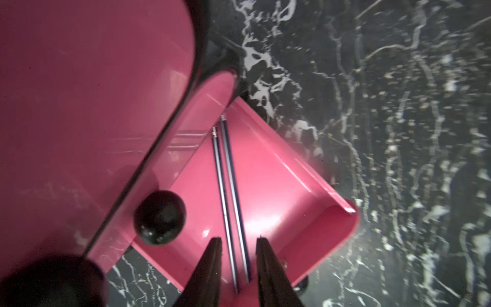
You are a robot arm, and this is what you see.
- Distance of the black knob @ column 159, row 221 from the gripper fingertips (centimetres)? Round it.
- roughly 5 centimetres
